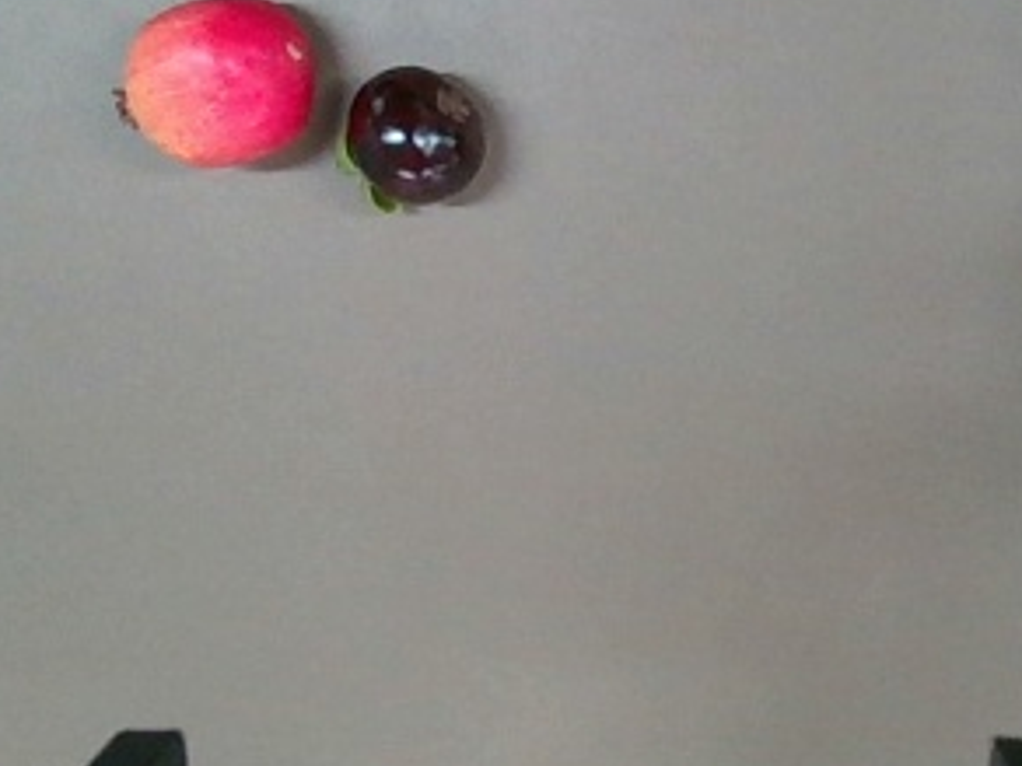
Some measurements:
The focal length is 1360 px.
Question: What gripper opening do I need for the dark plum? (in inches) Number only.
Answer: 2.3

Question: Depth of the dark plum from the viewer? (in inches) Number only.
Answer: 22.7

